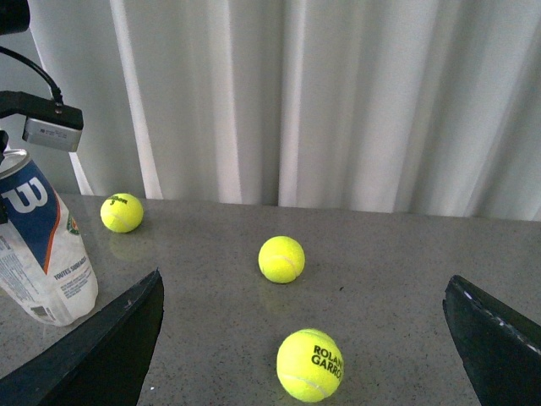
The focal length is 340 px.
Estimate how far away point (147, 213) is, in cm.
66.8
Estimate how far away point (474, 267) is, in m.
0.542
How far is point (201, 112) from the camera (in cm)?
62.7
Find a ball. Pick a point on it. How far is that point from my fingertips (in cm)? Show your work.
Where the fingertips would meet: at (297, 282), depth ~ 10.0 cm
Ball: at (308, 359), depth ~ 31.8 cm
Ahead = object depth - fingertip depth = 31.8 - 10.0 = 21.8 cm
Right of the fingertips ~ 2.8 cm
Down from the fingertips ~ 12.3 cm
Distance = sqrt(ahead**2 + right**2 + down**2) = sqrt(21.8**2 + 2.8**2 + 12.3**2) = 25.2 cm
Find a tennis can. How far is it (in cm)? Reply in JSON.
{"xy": [47, 275], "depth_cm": 36.3}
